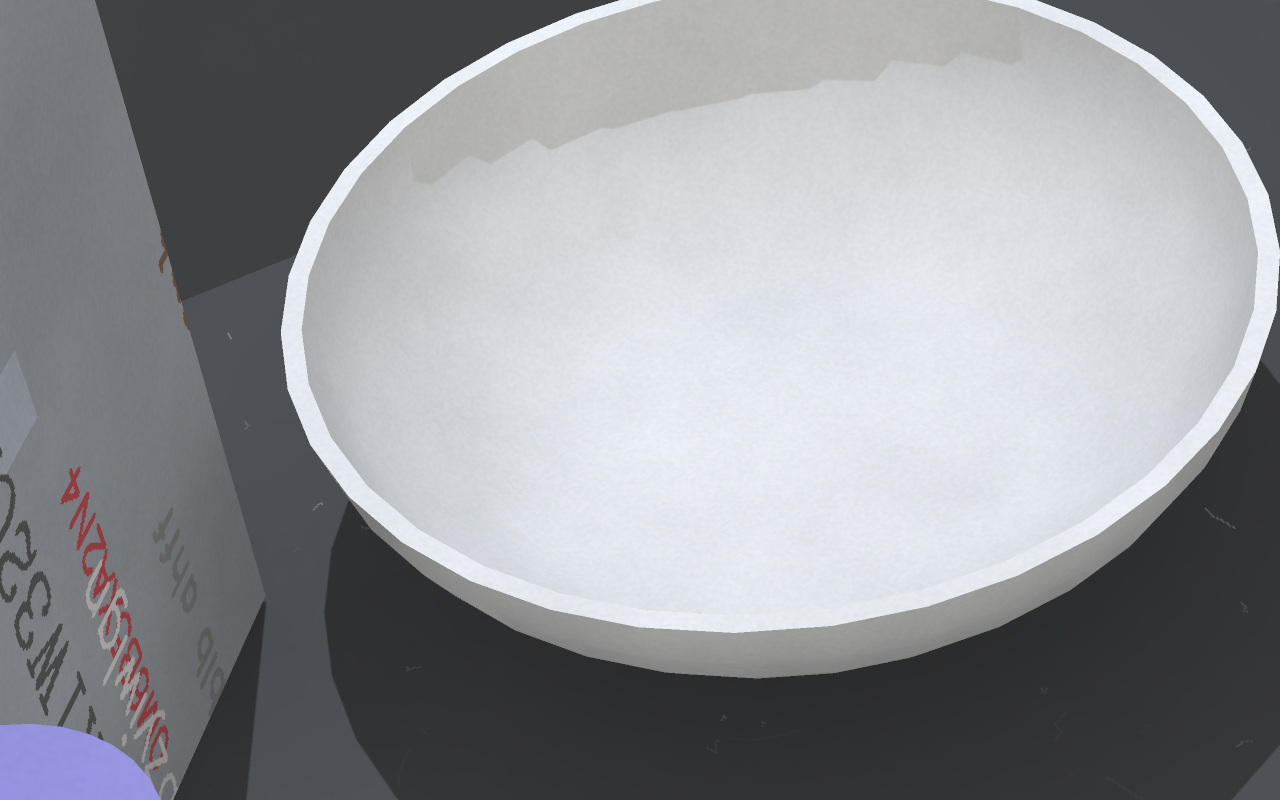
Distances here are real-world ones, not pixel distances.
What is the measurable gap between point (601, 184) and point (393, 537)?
0.329ft

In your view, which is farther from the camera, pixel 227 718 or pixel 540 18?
pixel 540 18

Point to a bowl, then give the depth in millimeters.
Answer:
[782,324], 496 millimeters

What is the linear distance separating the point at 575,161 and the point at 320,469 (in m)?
0.06

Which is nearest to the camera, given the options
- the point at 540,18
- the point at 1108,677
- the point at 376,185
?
the point at 1108,677

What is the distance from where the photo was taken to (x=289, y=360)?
45.2 centimetres

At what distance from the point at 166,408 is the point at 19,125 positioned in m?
0.06

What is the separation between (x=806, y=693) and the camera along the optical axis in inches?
17.55

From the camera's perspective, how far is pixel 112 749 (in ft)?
0.86

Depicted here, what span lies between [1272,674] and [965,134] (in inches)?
4.22

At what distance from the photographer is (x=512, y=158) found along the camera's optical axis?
0.50 metres

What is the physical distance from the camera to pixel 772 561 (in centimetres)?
45.9

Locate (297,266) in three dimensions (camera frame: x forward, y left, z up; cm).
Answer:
(46.7, 5.0, 1.9)

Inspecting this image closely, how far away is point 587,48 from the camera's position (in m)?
0.50

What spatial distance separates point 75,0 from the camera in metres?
0.39

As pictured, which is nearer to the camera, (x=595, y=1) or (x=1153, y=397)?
(x=1153, y=397)

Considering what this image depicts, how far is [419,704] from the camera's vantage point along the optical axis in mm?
453

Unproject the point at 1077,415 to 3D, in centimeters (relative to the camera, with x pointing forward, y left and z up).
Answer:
(47.1, -6.4, -0.2)
